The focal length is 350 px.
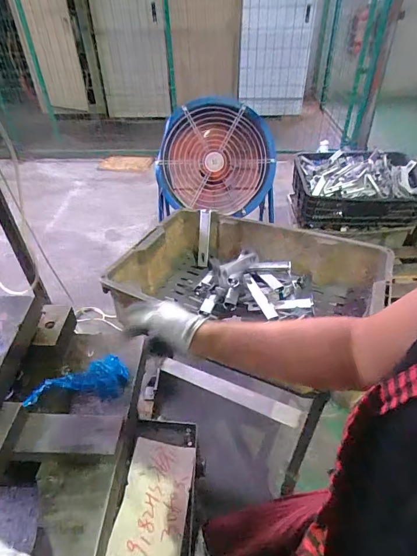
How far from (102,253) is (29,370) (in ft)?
5.026

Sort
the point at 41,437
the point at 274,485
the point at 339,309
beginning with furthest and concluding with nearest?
1. the point at 274,485
2. the point at 339,309
3. the point at 41,437

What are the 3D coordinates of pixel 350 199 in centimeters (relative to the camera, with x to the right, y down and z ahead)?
(66.3, -36.9, 165.2)

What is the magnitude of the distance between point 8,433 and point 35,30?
8.859ft

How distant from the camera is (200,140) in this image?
1.348 metres

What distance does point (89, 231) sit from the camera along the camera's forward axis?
7.199 ft

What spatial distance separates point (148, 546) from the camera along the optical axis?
1.515 feet

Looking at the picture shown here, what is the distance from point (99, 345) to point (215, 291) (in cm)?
38.0

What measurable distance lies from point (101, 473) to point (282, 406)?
0.664m

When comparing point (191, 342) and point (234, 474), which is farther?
point (234, 474)

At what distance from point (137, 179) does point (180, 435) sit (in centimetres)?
242.1

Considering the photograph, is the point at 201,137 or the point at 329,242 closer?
the point at 329,242

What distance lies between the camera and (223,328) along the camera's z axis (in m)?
0.455

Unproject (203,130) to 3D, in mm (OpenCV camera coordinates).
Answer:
(-19, -553, 1324)

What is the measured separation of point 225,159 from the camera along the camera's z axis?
1.302m

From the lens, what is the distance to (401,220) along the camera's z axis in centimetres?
172.1

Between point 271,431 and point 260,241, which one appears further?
point 271,431

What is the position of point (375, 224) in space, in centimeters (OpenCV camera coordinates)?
(82.0, -26.4, 172.9)

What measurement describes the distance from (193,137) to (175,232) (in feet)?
1.728

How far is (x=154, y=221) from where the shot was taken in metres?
2.370

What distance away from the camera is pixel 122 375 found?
538 millimetres

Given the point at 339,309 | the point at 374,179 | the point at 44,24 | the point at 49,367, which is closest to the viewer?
the point at 49,367

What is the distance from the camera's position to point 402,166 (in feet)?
5.752
